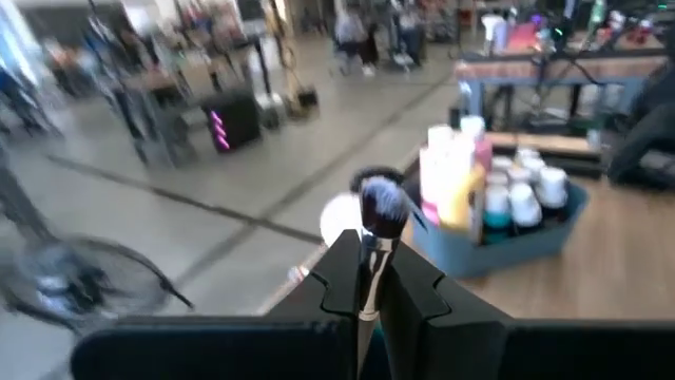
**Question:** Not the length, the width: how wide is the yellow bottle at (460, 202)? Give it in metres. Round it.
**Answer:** 0.04 m

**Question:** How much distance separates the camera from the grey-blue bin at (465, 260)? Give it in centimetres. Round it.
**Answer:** Approximately 39 cm.

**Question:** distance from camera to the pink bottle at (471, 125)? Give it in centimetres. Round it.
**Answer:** 42 cm, roughly.

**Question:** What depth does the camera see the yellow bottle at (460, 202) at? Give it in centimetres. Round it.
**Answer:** About 37 cm.

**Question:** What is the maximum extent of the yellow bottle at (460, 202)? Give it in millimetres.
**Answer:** It's about 103 mm long.

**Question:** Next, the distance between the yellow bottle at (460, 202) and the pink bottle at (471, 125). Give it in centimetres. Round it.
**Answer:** Just about 11 cm.

